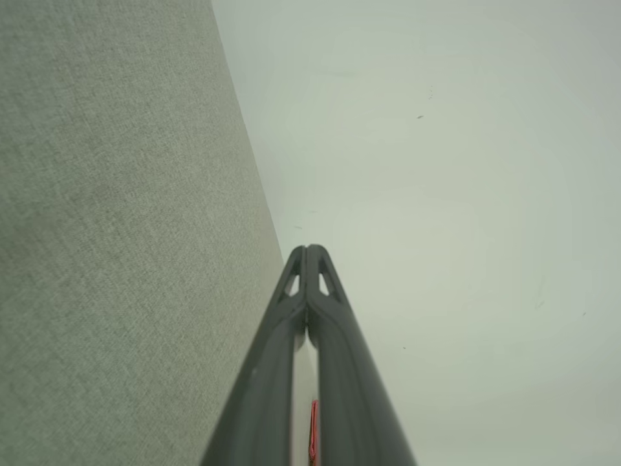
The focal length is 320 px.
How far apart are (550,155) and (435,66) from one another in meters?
0.22

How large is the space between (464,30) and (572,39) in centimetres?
14.1

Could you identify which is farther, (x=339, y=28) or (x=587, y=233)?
(x=587, y=233)

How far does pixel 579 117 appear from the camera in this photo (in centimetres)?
45.4

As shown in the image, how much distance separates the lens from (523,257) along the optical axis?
55.7 centimetres

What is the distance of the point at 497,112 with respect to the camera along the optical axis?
464 mm

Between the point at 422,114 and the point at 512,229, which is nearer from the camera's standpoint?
the point at 422,114

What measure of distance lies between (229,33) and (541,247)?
61.0 centimetres

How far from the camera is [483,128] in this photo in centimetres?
47.5

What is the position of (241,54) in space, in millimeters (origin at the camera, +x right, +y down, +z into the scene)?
(-102, -266, 477)

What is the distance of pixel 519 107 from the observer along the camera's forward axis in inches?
18.06

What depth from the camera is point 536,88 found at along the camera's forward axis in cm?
44.6

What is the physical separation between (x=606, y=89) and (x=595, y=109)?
27mm

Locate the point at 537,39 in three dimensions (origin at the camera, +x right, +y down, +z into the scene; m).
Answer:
(0.303, -0.258, 0.425)

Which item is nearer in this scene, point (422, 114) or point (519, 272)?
point (422, 114)

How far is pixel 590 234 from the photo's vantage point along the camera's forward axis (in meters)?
0.53

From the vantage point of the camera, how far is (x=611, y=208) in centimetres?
50.2

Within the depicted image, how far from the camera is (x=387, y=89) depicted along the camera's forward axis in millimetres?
469

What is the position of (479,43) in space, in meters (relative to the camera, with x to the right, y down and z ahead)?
(0.229, -0.258, 0.436)

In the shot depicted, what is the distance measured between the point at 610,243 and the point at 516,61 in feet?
1.14

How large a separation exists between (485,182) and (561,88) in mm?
155
